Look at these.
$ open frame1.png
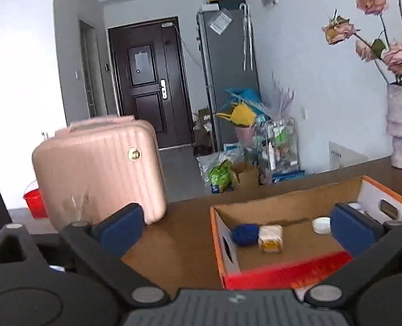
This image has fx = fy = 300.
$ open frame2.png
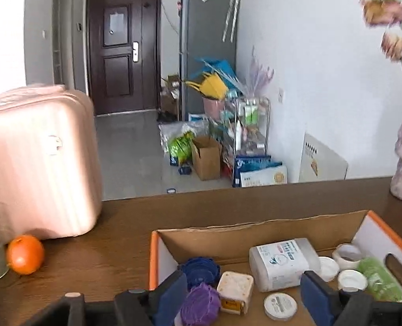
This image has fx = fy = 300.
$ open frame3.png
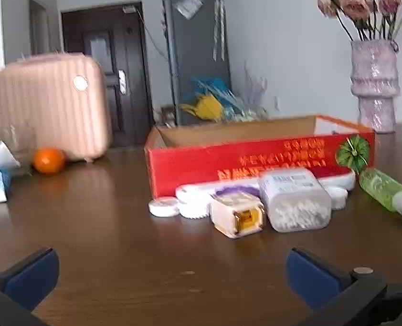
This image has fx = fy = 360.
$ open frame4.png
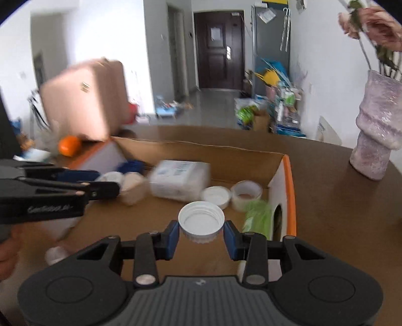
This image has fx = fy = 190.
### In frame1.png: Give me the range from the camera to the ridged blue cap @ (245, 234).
55cm

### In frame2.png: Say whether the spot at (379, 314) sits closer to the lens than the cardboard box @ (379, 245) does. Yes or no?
yes

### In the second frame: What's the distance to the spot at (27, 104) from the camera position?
38cm

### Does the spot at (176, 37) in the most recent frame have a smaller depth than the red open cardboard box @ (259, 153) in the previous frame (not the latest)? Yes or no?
no

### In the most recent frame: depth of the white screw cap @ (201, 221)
13cm

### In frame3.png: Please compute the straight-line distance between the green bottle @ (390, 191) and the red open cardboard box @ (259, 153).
18cm

